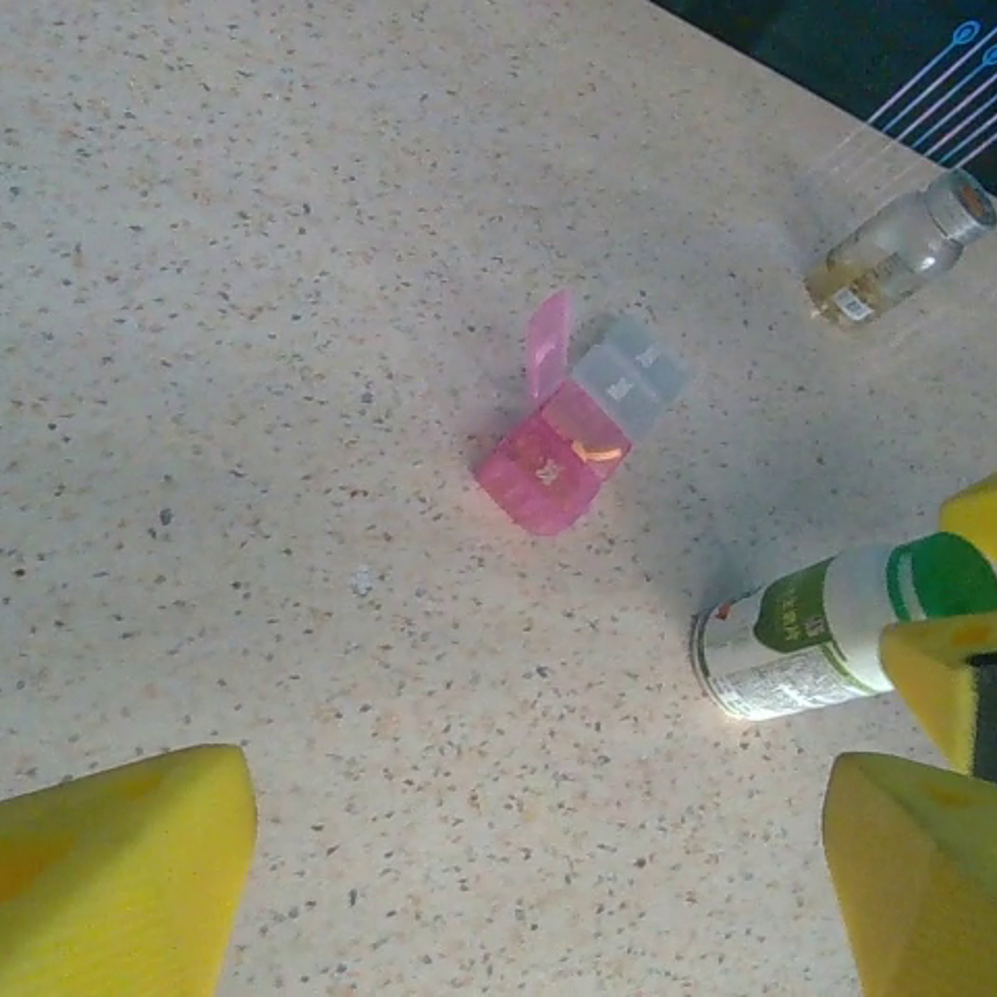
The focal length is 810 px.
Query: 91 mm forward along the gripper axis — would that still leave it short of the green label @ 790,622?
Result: Yes
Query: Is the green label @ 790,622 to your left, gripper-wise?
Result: No
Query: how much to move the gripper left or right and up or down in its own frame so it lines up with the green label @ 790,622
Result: Right: 90 mm, then down: 98 mm
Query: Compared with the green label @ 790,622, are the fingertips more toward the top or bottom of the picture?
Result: Bottom
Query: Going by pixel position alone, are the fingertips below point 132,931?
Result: No
